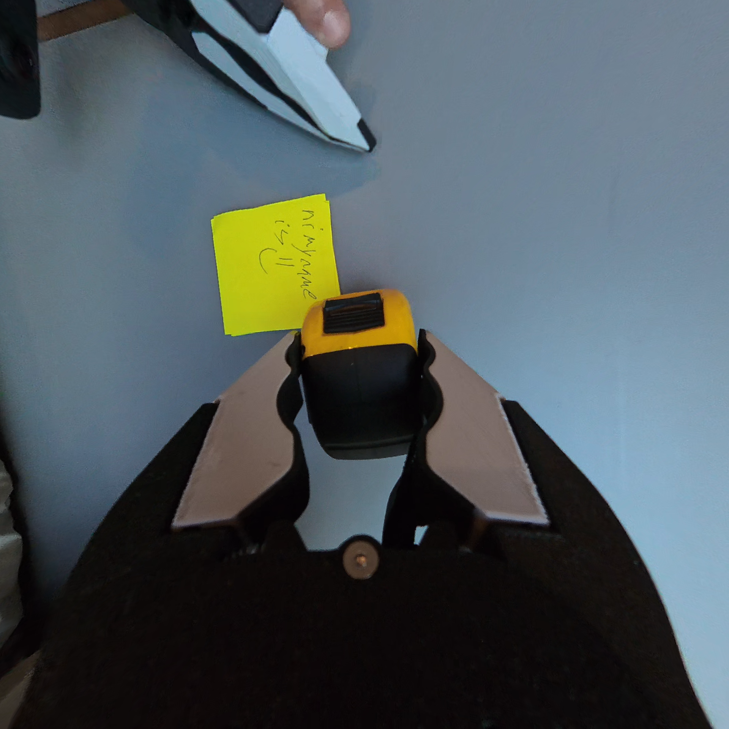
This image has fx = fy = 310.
Would point column 117, row 97 be farther from the viewpoint than point column 0, row 84? yes
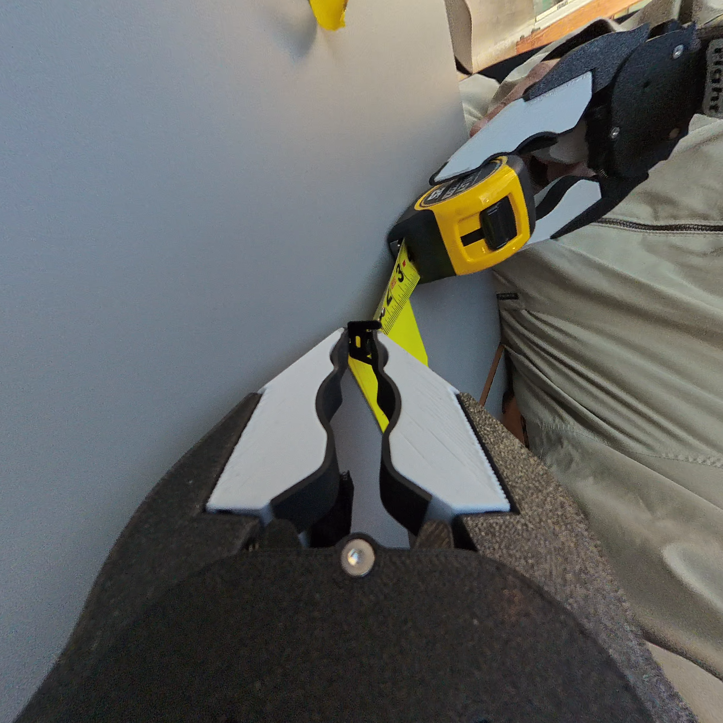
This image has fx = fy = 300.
Would point column 464, row 535 be farther from the viewpoint than point column 124, row 275? no
